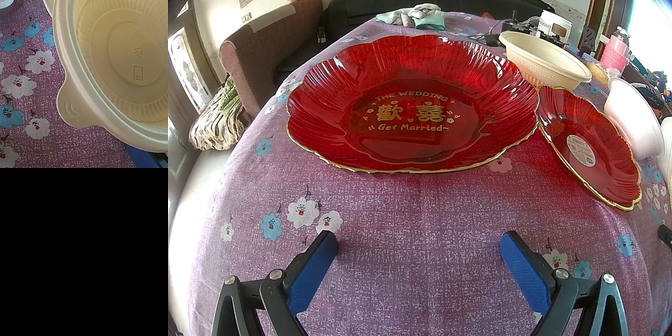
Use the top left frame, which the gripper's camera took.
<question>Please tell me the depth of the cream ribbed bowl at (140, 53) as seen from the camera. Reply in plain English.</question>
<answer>The cream ribbed bowl at (140, 53) sits 13.5 cm from the camera.</answer>
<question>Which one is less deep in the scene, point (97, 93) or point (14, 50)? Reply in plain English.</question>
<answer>In this photo, of point (97, 93) and point (14, 50), the one closer to the camera is point (97, 93).</answer>
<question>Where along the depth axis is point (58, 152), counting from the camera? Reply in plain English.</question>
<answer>Point (58, 152) appears at a camera distance of 10.6 cm.</answer>
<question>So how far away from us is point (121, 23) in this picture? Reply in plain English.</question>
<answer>Along the camera's viewing axis, point (121, 23) is 13.0 cm out.</answer>
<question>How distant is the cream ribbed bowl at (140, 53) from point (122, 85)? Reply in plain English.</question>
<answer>The cream ribbed bowl at (140, 53) lies at a distance from point (122, 85) of about 3.1 cm.</answer>
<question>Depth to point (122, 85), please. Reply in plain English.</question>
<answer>The estimated depth of point (122, 85) from the camera is 12.9 cm.</answer>
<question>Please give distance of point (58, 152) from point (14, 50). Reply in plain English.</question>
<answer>Point (58, 152) and point (14, 50) are 9.7 cm apart.</answer>
